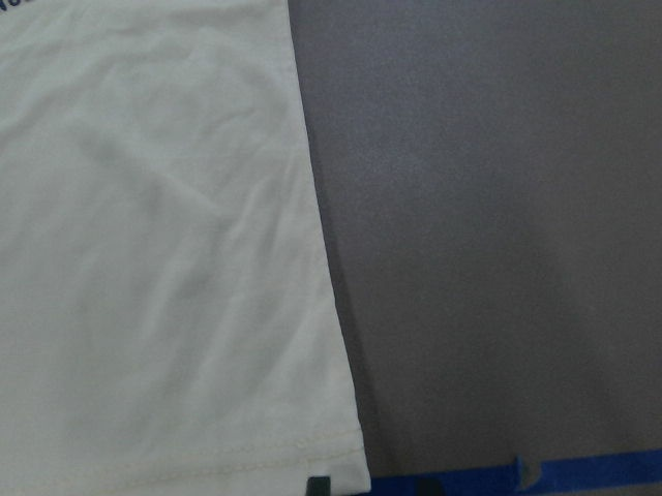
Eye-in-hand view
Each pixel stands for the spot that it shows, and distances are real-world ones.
- So how far is the spot at pixel x=479, y=384 from the spot at pixel x=492, y=425? No need to be exact. Spell it out.
- fourteen millimetres
- Next: the spot at pixel x=479, y=384 or the spot at pixel x=604, y=90, which is closer to the camera?
- the spot at pixel x=479, y=384
- What's the distance to the spot at pixel x=492, y=425 from the camera position? No need to be exact. Spell it out.
- one hundred sixty-seven millimetres
